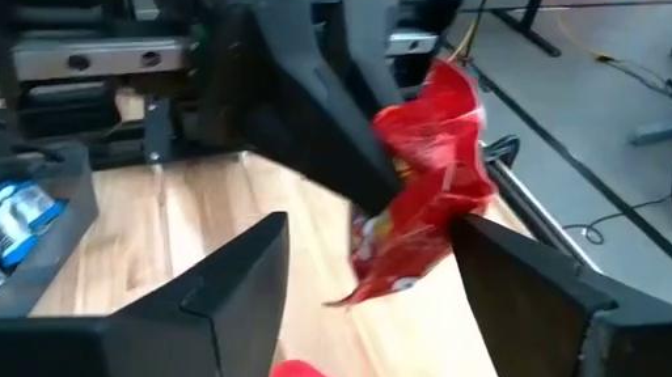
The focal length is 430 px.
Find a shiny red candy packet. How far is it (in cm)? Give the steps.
Location: (429, 128)
Opposite edges: (402, 289), (456, 67)
Size in the image = sqrt((456 - 402)^2 + (289 - 67)^2) = 228 px
Real size: about 6.6 cm
Distance from the camera = focal length * real size / size in the image = 430 * 6.6 / 228 = 12.4 cm
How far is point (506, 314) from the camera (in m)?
0.081
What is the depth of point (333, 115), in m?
0.120
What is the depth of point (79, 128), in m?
0.141
